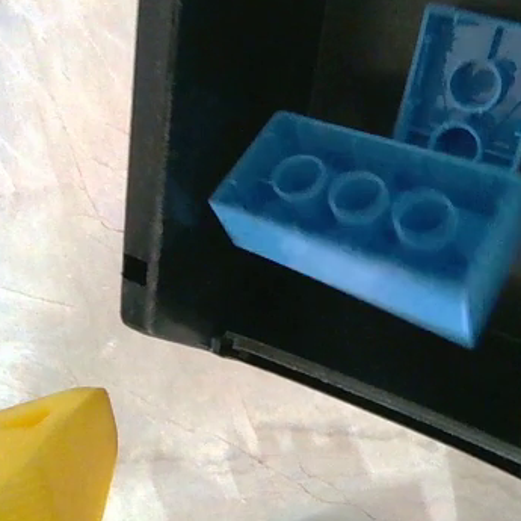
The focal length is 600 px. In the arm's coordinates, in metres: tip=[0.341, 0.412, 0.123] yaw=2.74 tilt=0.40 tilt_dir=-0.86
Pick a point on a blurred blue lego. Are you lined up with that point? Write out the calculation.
Blurred blue lego: pixel (369, 225)
Going straight down, the gripper lands at: (379, 312)
Offset right in the picture ~ -0.002 m
Offset up in the picture ~ 0.019 m
Picture right, in the arm's axes = (cos(yaw), sin(yaw)) = (cos(2.74), sin(2.74)) = (-0.920, 0.391)
Picture up, in the arm's axes = (-sin(yaw), cos(yaw)) = (-0.391, -0.920)
Move = offset right * picture right + offset up * picture up = -0.002 * (-0.920, 0.391) + 0.019 * (-0.391, -0.920) = (-0.006, -0.018) m
New position = tip + move = (0.341, 0.412) + (-0.006, -0.018) = (0.335, 0.394) m
Length of the move = sqrt((-0.006)**2 + (-0.018)**2) = 0.019 m
Lined up (within 0.02 m)? 0.019 < 0.02, so yes
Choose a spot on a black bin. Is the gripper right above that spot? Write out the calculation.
Black bin: pixel (172, 56)
Going straight down, the gripper lands at: (379, 312)
Offset right in the picture ~ -0.039 m
Offset up in the picture ~ 0.053 m
Picture right, in the arm's axes = (cos(yaw), sin(yaw)) = (cos(2.74), sin(2.74)) = (-0.920, 0.391)
Picture up, in the arm's axes = (-sin(yaw), cos(yaw)) = (-0.391, -0.920)
Move = offset right * picture right + offset up * picture up = -0.039 * (-0.920, 0.391) + 0.053 * (-0.391, -0.920) = (0.015, -0.064) m
New position = tip + move = (0.341, 0.412) + (0.015, -0.064) = (0.356, 0.348) m
Length of the move = sqrt(0.015**2 + (-0.064)**2) = 0.066 m
Lined up (within 0.02 m)? 0.066 >= 0.02, so no
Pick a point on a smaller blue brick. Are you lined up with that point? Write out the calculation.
Smaller blue brick: pixel (474, 86)
Going straight down, the gripper lands at: (379, 312)
Offset right in the picture ~ 0.013 m
Offset up in the picture ~ 0.044 m
Picture right, in the arm's axes = (cos(yaw), sin(yaw)) = (cos(2.74), sin(2.74)) = (-0.920, 0.391)
Picture up, in the arm's axes = (-sin(yaw), cos(yaw)) = (-0.391, -0.920)
Move = offset right * picture right + offset up * picture up = 0.013 * (-0.920, 0.391) + 0.044 * (-0.391, -0.920) = (-0.029, -0.035) m
New position = tip + move = (0.341, 0.412) + (-0.029, -0.035) = (0.312, 0.377) m
Length of the move = sqrt((-0.029)**2 + (-0.035)**2) = 0.045 m
Lined up (within 0.02 m)? 0.045 >= 0.02, so no
